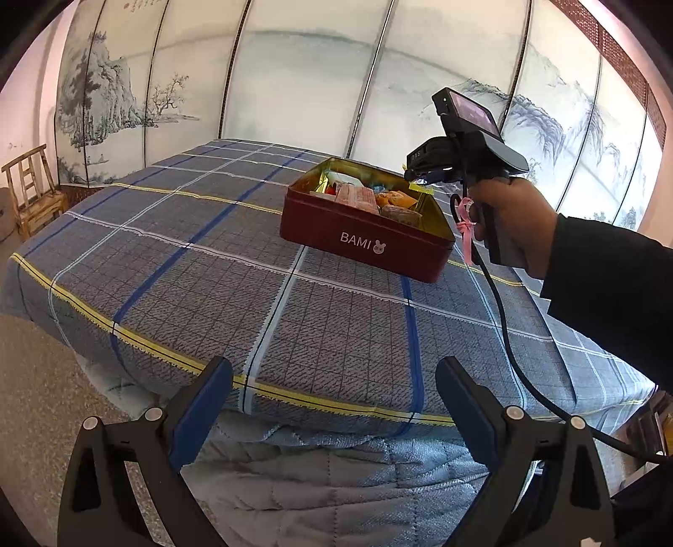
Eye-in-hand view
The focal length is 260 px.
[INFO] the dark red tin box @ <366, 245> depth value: 24.6 centimetres
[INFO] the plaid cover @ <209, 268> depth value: 19.7 centimetres
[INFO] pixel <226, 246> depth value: 22.7 centimetres
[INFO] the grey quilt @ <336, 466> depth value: 16.2 centimetres
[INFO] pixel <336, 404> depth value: 14.2 centimetres
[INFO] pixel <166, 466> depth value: 4.2 centimetres
